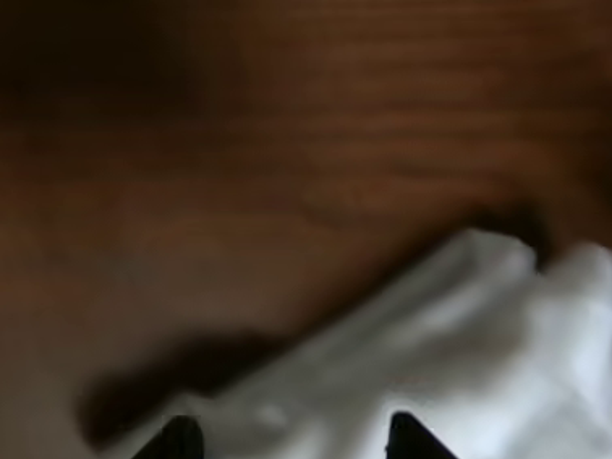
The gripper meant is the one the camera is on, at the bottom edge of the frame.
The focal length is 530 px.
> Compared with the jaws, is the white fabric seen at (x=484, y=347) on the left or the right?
right
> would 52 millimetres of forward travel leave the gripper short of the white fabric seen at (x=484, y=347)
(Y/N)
Y
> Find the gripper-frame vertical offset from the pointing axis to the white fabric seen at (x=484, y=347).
67 millimetres down
